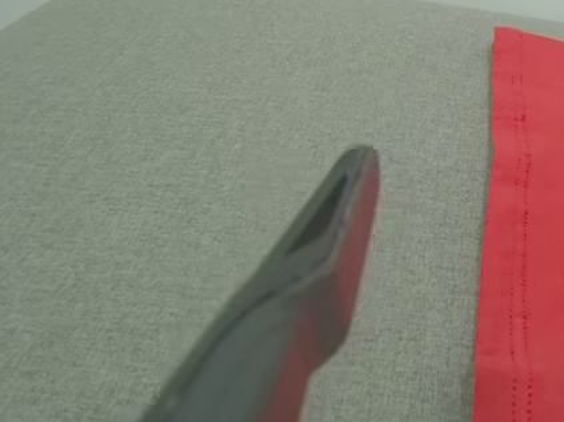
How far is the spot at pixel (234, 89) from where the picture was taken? 34.1 centimetres.
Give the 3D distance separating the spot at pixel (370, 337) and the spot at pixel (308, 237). 14.1 centimetres.
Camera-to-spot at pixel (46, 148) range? 32.0 centimetres.
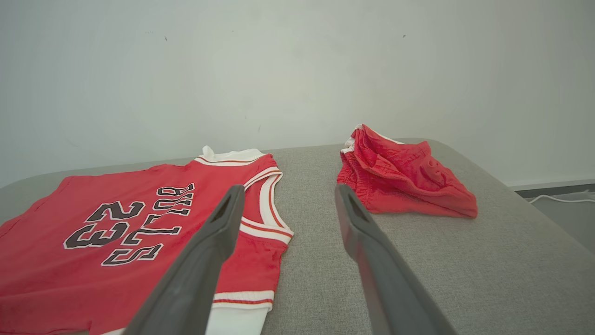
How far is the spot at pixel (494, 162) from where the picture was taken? 69.7 centimetres.
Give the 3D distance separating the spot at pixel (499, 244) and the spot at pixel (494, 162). 60.5 centimetres.
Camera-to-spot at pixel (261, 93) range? 57.8 centimetres.
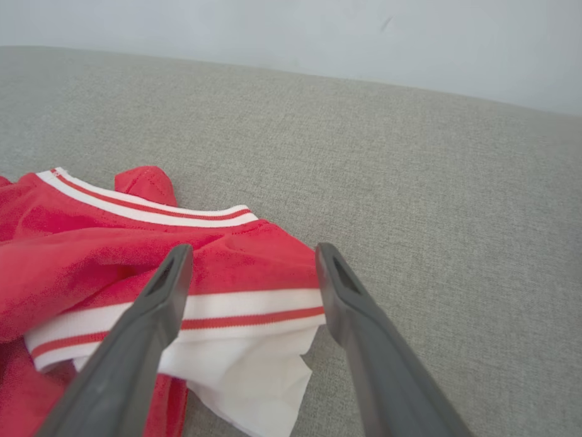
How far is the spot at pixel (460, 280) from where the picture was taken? 17.8 centimetres.
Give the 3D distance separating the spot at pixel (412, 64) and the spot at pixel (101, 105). 38.2 centimetres.
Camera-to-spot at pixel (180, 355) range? 10.2 centimetres.
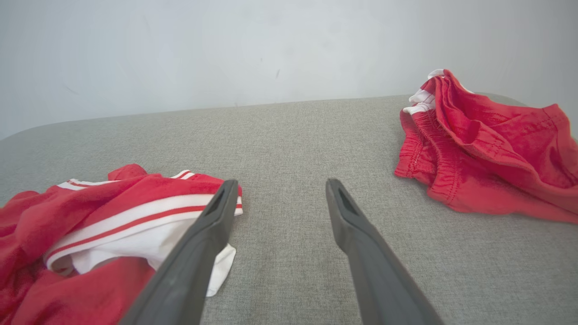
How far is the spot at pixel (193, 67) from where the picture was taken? 49.2 centimetres.
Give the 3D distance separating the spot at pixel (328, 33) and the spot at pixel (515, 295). 45.7 centimetres.
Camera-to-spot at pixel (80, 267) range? 12.9 centimetres.
